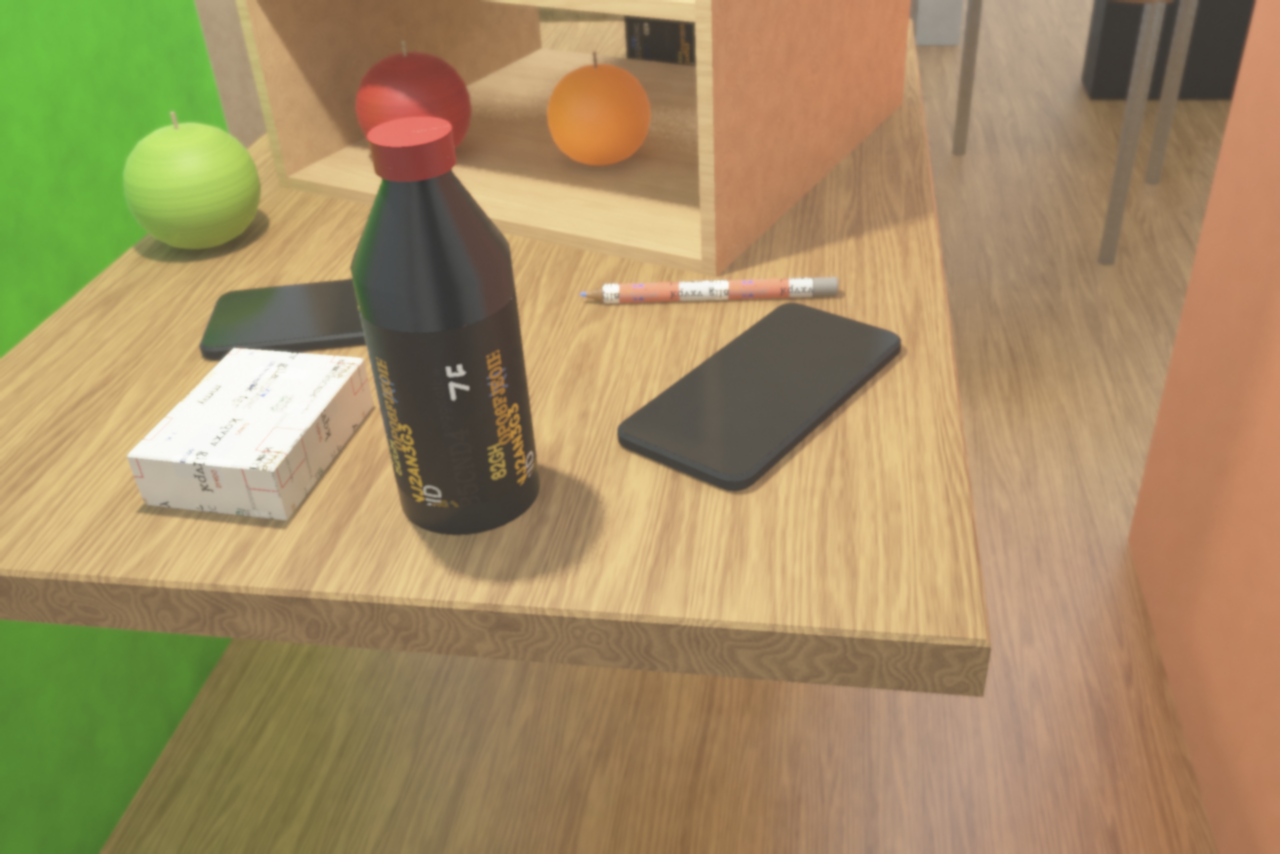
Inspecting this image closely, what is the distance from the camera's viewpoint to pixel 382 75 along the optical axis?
2.512 feet

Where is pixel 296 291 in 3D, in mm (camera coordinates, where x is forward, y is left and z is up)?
(659, 195, 77)

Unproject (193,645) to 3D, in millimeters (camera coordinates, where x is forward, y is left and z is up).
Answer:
(1241, 479, -234)

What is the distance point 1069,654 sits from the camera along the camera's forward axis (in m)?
1.236

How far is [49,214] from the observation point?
0.982 metres

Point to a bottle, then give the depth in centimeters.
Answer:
[443, 338], 43.0 centimeters

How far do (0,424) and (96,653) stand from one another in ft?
1.886

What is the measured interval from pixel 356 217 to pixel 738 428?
0.361m

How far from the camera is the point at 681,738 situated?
1.170 metres

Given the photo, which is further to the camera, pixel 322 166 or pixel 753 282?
pixel 322 166

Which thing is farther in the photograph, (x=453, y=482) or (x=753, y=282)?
(x=753, y=282)

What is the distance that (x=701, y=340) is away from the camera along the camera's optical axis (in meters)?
0.605

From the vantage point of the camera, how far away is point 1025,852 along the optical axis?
104.1 centimetres

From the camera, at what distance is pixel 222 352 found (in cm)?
61.0

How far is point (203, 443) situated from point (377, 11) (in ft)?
1.507

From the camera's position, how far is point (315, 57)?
2.622 feet

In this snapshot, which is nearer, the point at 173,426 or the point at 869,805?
the point at 173,426

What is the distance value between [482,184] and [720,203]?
0.201 m

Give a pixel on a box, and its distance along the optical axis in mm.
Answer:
[253,434], 504 mm
